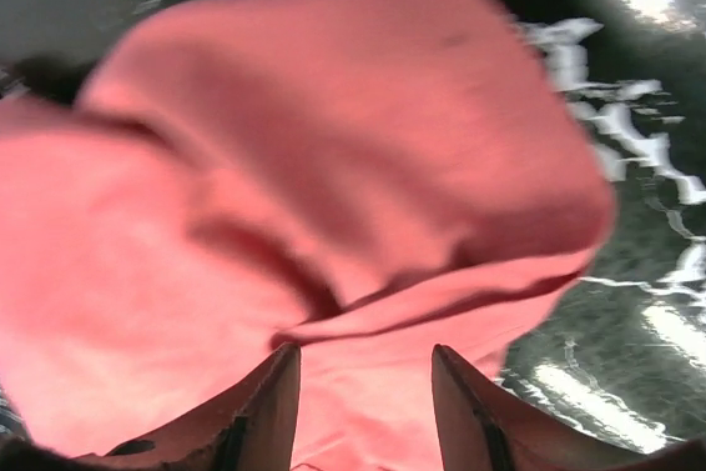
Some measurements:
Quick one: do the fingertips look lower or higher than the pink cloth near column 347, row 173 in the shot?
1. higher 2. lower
2
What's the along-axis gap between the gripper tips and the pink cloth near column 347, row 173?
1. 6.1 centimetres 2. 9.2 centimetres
1
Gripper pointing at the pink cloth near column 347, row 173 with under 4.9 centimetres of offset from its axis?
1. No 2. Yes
2
